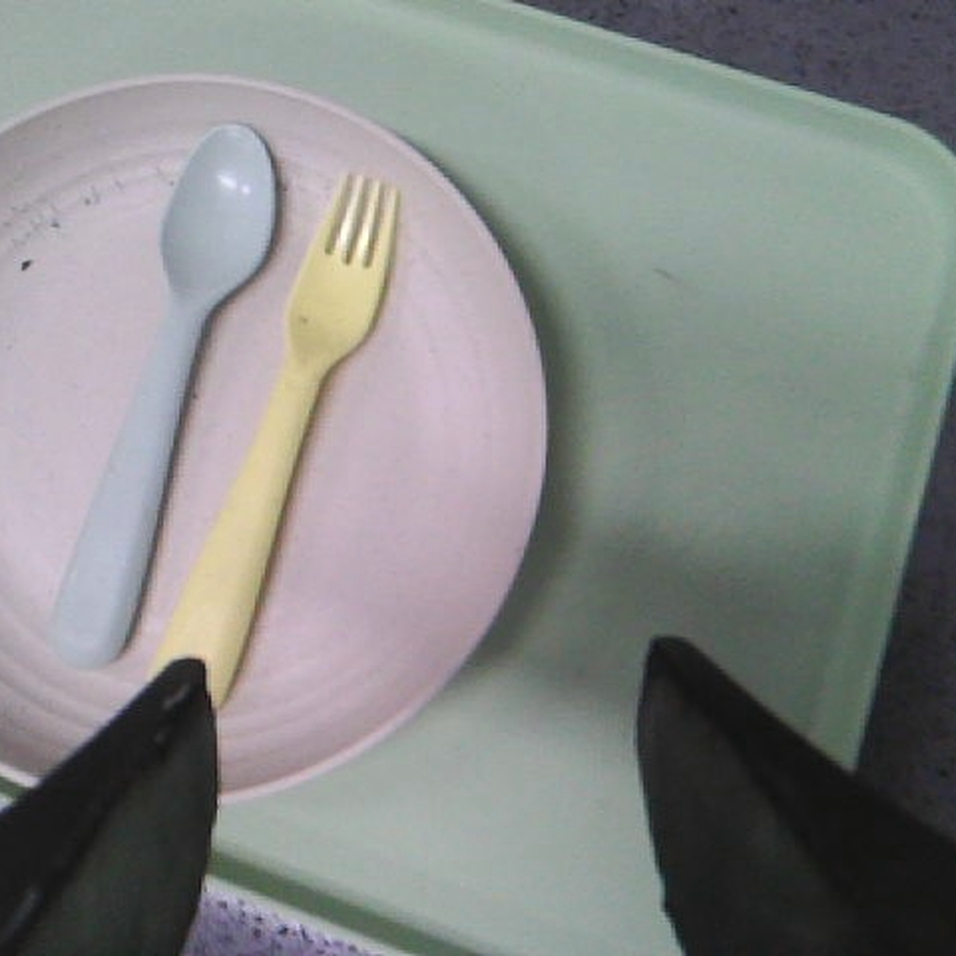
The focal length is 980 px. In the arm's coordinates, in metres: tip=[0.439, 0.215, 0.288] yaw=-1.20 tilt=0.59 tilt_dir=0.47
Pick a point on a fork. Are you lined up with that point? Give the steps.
Fork: pixel (341, 279)
Spot straight below the gripper: (486, 699)
Offset right in the picture ≈ -0.037 m
Offset up in the picture ≈ 0.120 m
Picture right, in the arm's axes = (cos(yaw), sin(yaw)) = (cos(-1.20), sin(-1.20)) = (0.362, -0.932)
Picture up, in the arm's axes = (-sin(yaw), cos(yaw)) = (0.932, 0.362)
Move = offset right × picture right + offset up × picture up = -0.037 × (0.362, -0.932) + 0.120 × (0.932, 0.362) = (0.098, 0.078) m
New position = tip + move = (0.439, 0.215) + (0.098, 0.078) = (0.537, 0.293) m
Distance to move = √(0.098² + 0.078²) = 0.125 m
Lined up (within 0.02 m)? 0.125 ≥ 0.02, so no
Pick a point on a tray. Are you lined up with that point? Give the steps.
Tray: pixel (743, 253)
Spot straight below the gripper: (486, 699)
Offset right in the picture ≈ 0.081 m
Offset up in the picture ≈ 0.127 m
Picture right, in the arm's axes = (cos(yaw), sin(yaw)) = (cos(-1.20), sin(-1.20)) = (0.362, -0.932)
Picture up, in the arm's axes = (-sin(yaw), cos(yaw)) = (0.932, 0.362)
Move = offset right × picture right + offset up × picture up = 0.081 × (0.362, -0.932) + 0.127 × (0.932, 0.362) = (0.148, -0.030) m
New position = tip + move = (0.439, 0.215) + (0.148, -0.030) = (0.587, 0.185) m
Distance to move = √(0.148² + (-0.030)²) = 0.151 m
Lined up (within 0.02 m)? 0.151 ≥ 0.02, so no
